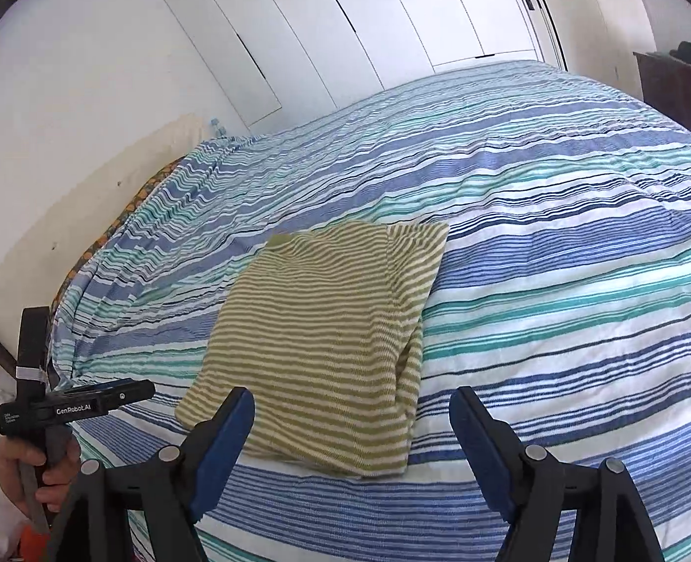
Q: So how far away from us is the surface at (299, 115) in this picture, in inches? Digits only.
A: 79.4
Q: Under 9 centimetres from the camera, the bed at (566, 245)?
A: Nope.
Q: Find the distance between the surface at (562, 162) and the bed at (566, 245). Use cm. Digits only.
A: 13.2
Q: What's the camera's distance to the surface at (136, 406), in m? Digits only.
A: 0.316
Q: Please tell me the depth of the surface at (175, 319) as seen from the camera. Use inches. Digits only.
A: 17.2
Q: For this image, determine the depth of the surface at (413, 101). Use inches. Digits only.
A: 29.1
